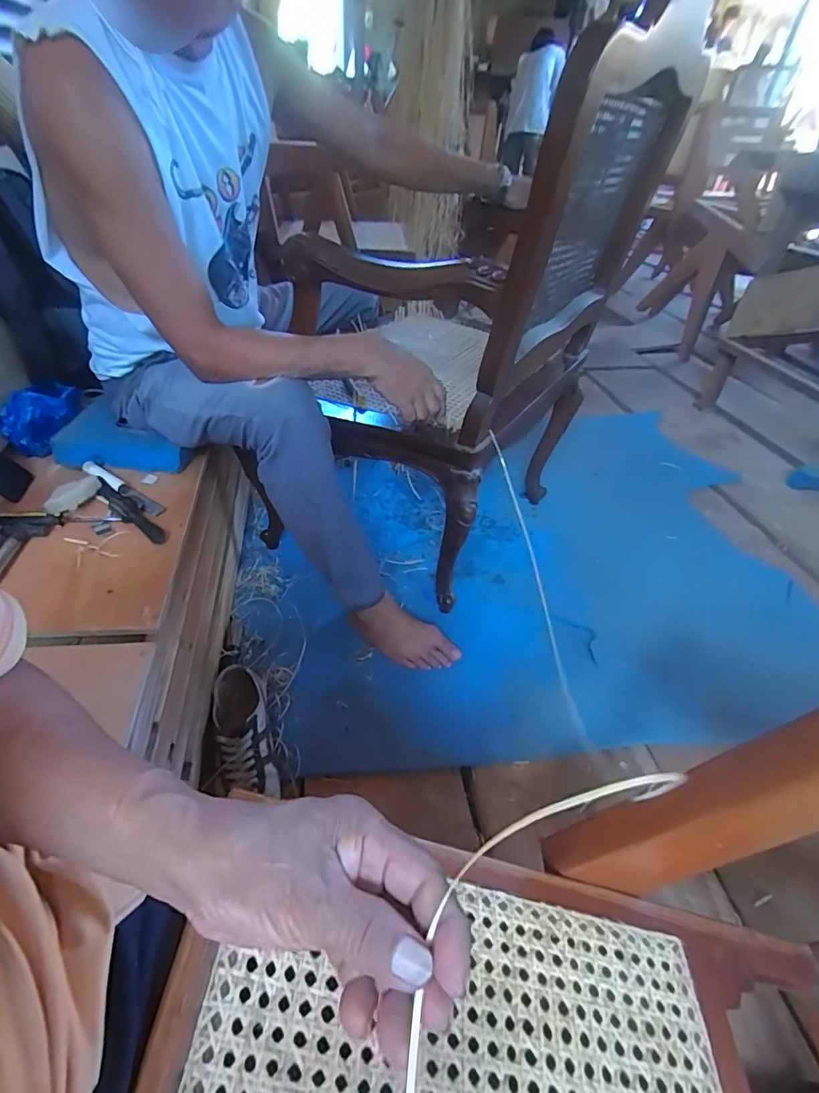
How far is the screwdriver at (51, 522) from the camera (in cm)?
73.4
